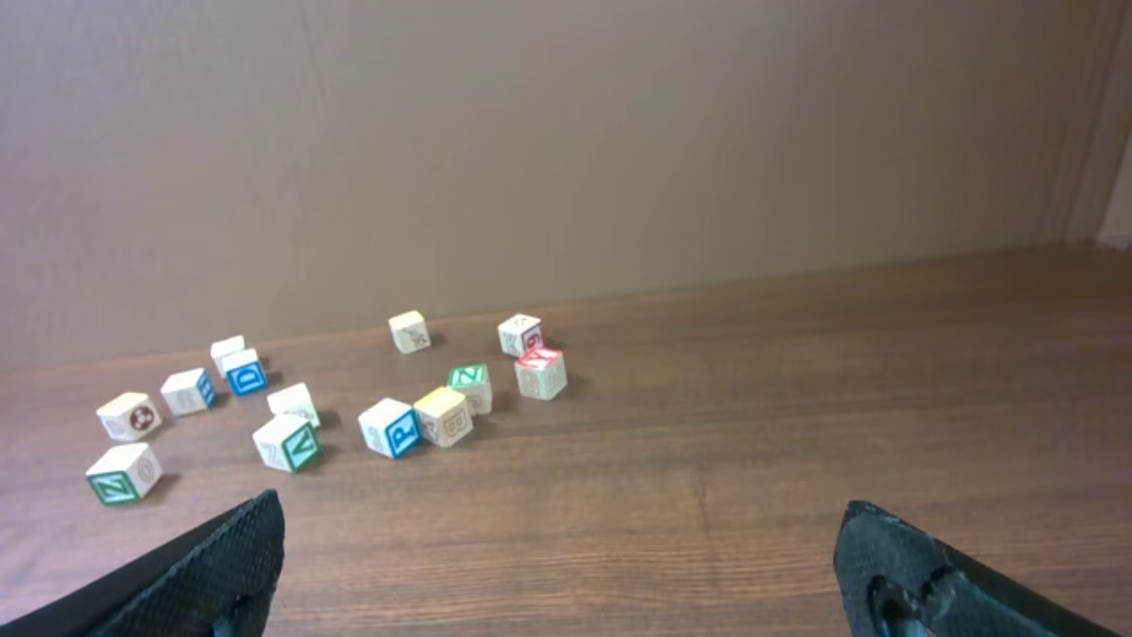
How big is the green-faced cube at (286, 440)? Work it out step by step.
Actual size: about 4.5 cm
Edges: (275, 417), (301, 469)
Apparent size = sqrt((301 - 275)^2 + (469 - 417)^2) = 58 px
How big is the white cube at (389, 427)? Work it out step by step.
Actual size: about 4.3 cm
Edges: (369, 406), (409, 447)
Apparent size = sqrt((409 - 369)^2 + (447 - 406)^2) = 57 px
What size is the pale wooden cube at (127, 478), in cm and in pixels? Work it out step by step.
Actual size: about 4.5 cm
Edges: (110, 449), (140, 499)
Apparent size = sqrt((140 - 110)^2 + (499 - 449)^2) = 58 px
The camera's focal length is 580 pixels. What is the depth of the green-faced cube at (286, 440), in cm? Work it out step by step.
Depth = focal length * actual size / apparent size = 580 * 4.5 / 58 = 45.0 cm
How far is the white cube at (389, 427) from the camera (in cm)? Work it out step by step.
Depth = focal length * actual size / apparent size = 580 * 4.3 / 57 = 43.8 cm
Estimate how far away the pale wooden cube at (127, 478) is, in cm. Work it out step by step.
Depth = focal length * actual size / apparent size = 580 * 4.5 / 58 = 45.0 cm
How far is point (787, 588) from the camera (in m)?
0.285
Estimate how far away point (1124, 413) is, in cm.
36.2
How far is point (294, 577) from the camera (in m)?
0.336
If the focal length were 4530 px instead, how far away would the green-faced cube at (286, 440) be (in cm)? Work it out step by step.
Depth = focal length * actual size / apparent size = 4530 * 4.5 / 58 = 351.5 cm
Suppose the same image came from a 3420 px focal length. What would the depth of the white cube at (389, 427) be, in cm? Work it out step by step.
Depth = focal length * actual size / apparent size = 3420 * 4.3 / 57 = 258.0 cm
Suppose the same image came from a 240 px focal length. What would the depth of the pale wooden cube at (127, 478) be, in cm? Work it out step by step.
Depth = focal length * actual size / apparent size = 240 * 4.5 / 58 = 18.6 cm
